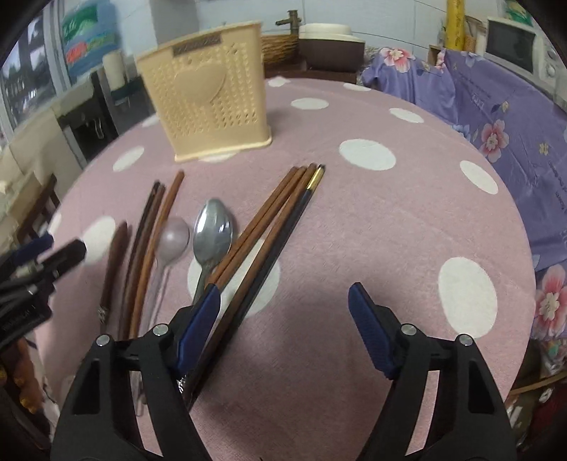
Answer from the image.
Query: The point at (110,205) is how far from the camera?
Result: Its depth is about 219mm.
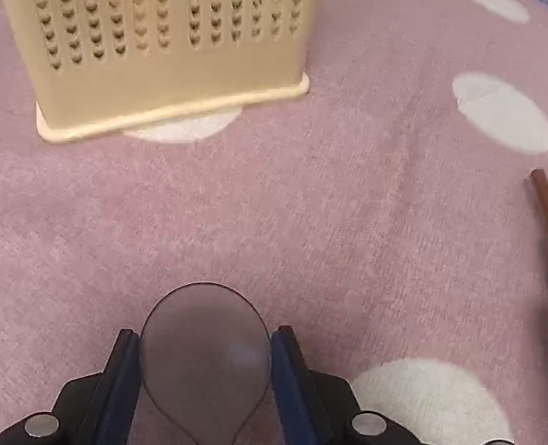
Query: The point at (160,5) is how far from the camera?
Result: Its depth is about 154mm.
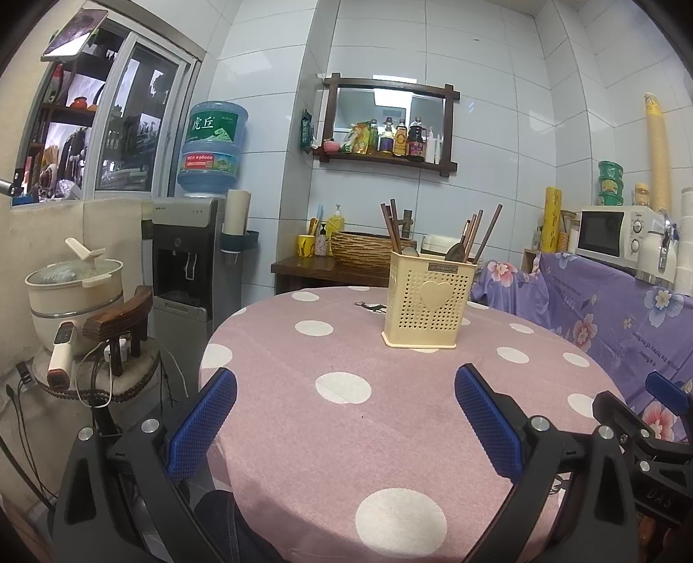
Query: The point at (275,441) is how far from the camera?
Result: Its depth is about 212mm.
